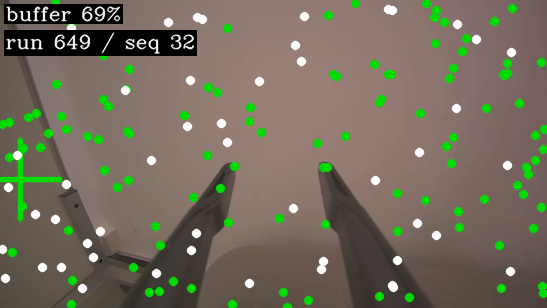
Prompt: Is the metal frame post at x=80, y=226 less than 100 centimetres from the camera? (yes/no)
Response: yes

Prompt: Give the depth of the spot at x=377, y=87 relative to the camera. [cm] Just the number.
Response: 42.3

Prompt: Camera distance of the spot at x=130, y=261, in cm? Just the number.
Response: 76.7

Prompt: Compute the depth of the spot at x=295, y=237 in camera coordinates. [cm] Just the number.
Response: 57.6

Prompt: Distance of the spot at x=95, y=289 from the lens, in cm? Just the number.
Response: 71.3

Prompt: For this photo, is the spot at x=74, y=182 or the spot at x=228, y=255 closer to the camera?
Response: spot at x=228, y=255

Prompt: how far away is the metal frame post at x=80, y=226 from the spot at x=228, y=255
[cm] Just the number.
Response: 56.7

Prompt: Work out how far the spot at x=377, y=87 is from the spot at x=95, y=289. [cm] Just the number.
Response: 108.5

